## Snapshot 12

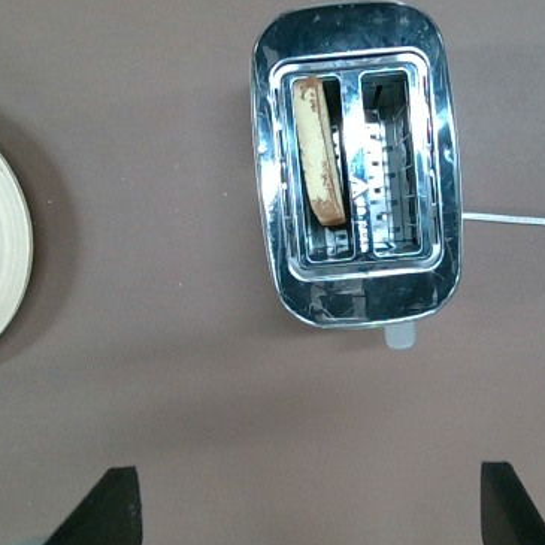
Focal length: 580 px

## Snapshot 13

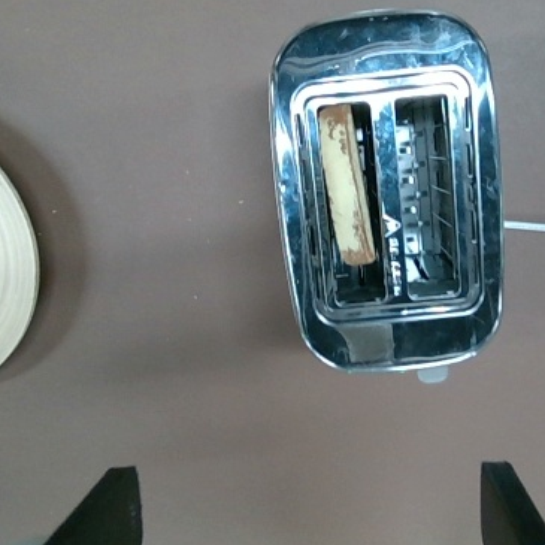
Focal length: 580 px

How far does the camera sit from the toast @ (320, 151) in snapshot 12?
Somewhere near 15.5 inches.

